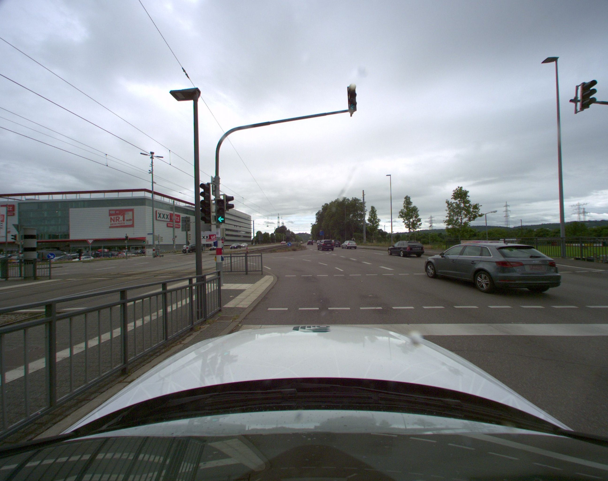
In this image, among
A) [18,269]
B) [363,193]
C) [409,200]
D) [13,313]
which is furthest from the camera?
[363,193]

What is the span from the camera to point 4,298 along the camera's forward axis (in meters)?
7.14

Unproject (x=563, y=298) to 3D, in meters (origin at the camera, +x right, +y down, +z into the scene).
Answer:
(6.54, 1.49, 5.83)

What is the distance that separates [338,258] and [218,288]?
14.9 metres

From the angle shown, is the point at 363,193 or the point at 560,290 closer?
the point at 560,290

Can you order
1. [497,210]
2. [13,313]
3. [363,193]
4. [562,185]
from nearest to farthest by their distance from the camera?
[13,313]
[562,185]
[497,210]
[363,193]

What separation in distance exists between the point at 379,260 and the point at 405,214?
21026 millimetres

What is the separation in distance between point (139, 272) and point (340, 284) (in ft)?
37.7

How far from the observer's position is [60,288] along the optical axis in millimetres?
8405

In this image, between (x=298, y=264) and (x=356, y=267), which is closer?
(x=356, y=267)

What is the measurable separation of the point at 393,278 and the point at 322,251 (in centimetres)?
2293

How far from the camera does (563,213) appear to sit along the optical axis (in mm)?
13814

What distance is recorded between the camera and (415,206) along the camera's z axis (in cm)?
3513

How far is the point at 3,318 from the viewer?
504 centimetres

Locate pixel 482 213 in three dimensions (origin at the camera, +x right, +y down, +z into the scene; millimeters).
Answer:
(17843, -2589, 23258)

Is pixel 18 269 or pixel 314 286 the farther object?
pixel 18 269

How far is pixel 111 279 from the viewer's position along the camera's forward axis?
10358 millimetres

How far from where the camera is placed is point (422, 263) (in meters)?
14.9

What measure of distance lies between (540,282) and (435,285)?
100 inches

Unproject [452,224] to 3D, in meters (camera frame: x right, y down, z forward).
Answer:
(16.22, -1.58, 25.53)

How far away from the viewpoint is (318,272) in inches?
450

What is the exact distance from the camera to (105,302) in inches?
237

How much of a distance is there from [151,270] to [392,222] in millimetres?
34809
